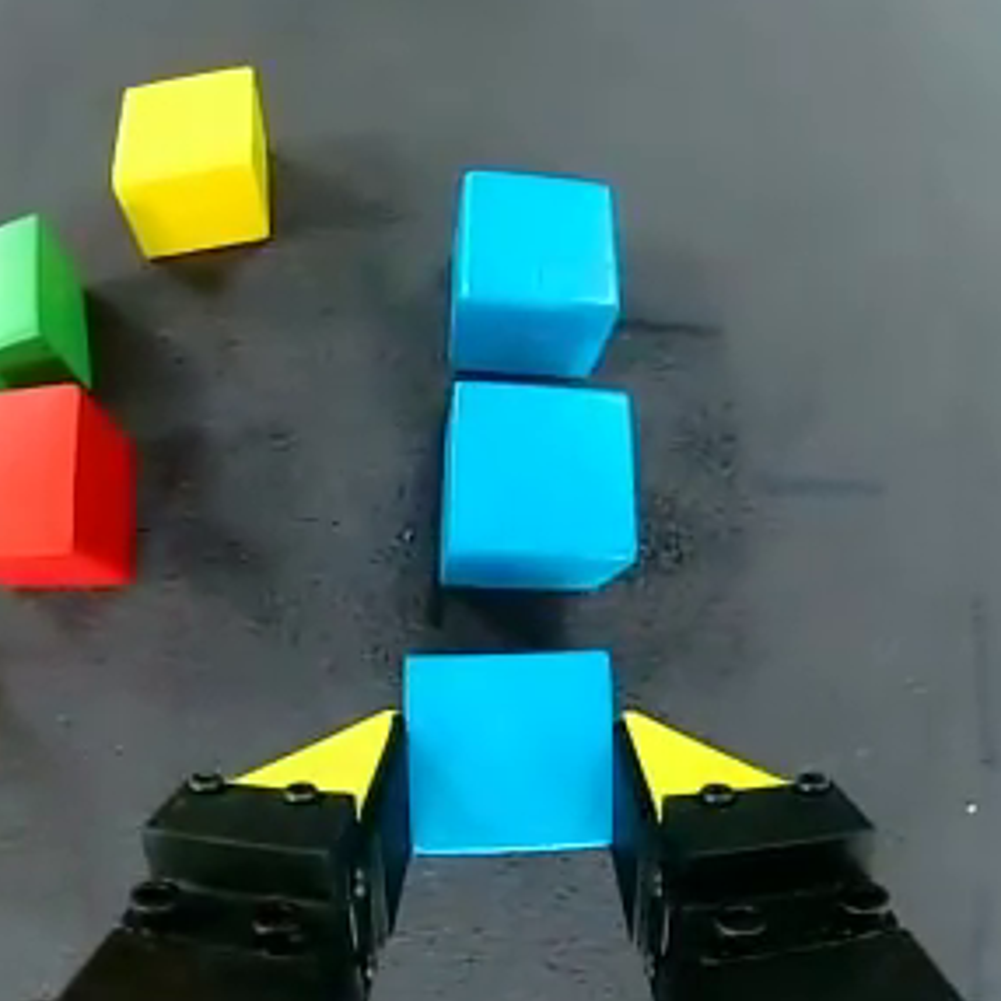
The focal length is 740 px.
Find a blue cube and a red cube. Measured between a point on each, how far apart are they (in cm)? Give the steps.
Blue cube: at (533, 250), depth ≈ 13.3 cm
Red cube: at (36, 470), depth ≈ 10.3 cm
Offset in the image plane ≈ 9.2 cm
Depth offset = 13.3 − 10.3 = 3.0 cm
Total distance = √(offset in the image plane² + depth offset²) = √(9.2² + 3.0²) = 9.7 cm
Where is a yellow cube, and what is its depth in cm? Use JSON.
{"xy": [190, 131], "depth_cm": 13.2}
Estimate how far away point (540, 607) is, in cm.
14.0
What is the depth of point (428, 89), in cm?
17.9
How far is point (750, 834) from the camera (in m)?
0.066
